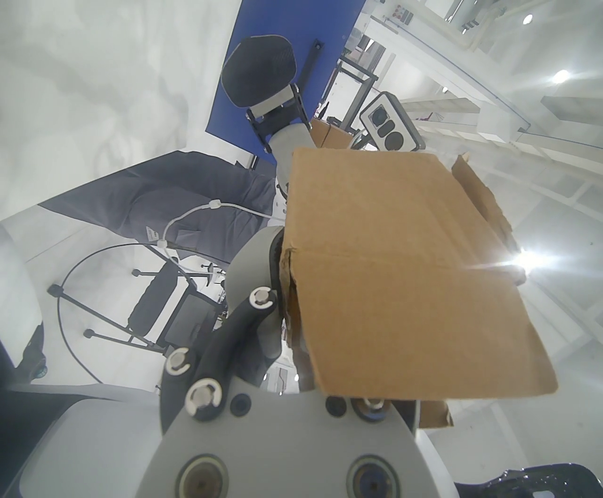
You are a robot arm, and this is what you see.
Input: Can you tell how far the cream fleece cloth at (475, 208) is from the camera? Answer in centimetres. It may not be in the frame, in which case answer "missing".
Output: missing
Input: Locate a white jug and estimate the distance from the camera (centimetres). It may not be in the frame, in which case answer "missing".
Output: missing
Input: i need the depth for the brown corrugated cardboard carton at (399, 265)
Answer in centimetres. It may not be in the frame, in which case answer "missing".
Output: 7.8
